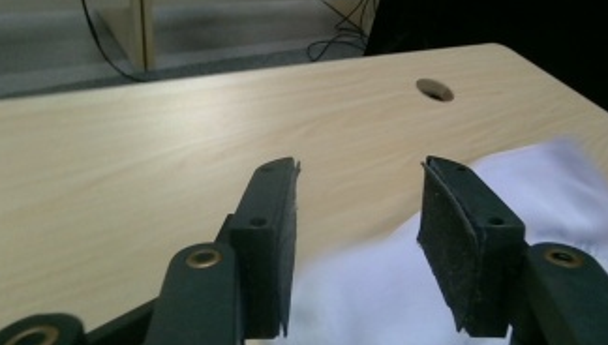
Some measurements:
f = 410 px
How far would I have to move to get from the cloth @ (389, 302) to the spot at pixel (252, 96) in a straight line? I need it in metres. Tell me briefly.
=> As the crow flies, the cloth @ (389, 302) to the spot at pixel (252, 96) is 0.237 m.
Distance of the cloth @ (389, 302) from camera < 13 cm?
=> No.
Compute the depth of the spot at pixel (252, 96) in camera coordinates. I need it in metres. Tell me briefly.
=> The spot at pixel (252, 96) appears at a camera distance of 0.406 m.
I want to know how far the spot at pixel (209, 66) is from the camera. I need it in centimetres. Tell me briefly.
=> The spot at pixel (209, 66) has a depth from the camera of 163.1 cm.
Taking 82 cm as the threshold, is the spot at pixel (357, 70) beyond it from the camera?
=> No.
